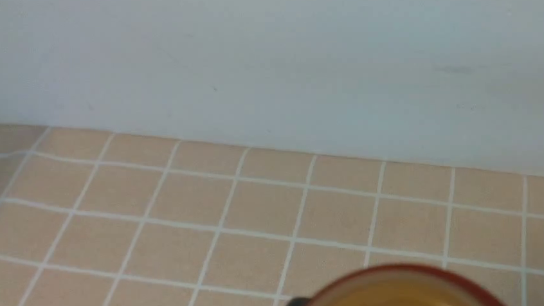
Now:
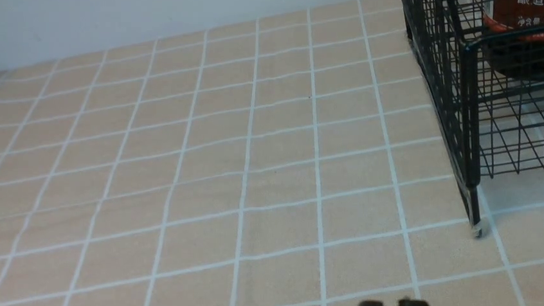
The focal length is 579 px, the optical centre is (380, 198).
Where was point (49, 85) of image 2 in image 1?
[92, 189]
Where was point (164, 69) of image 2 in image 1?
[244, 221]
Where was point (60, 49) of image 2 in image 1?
[117, 123]
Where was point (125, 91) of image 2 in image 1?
[186, 249]
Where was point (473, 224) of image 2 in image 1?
out of view
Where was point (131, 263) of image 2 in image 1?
out of view
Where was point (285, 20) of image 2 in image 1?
[418, 177]
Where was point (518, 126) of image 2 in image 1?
out of view
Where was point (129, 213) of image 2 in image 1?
out of view
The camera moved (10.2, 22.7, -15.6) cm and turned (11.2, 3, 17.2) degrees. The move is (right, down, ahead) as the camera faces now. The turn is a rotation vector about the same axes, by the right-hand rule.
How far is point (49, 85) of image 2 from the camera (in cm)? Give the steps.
Same point in image 1: (92, 189)
Lens distortion: small
Without the rotation = (92, 189) rotated by (-11.2, -3, -17.2) degrees = (72, 399)
Disparity in y = 399 - 85 = 314 px
Pixels from centre = 399 - 198 = 201 px
Depth = (focal length * move down - pixels from centre * move ahead) / disparity = (579 * 22.7 - 201 * (-15.6)) / 314 = (13143.3 - (-3135.6)) / 314 = 16278.9 / 314 = 51.8 cm
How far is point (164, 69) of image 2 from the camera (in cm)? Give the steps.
Same point in image 1: (244, 221)
Lens distortion: small
Without the rotation = (244, 221) rotated by (-11.2, -3, -17.2) degrees = (238, 383)
Disparity in y = 383 - 69 = 314 px
Pixels from centre = 383 - 198 = 185 px
Depth = (focal length * move down - pixels from centre * move ahead) / disparity = (579 * 22.7 - 185 * (-15.6)) / 314 = (13143.3 - (-2886)) / 314 = 16029.3 / 314 = 51.0 cm
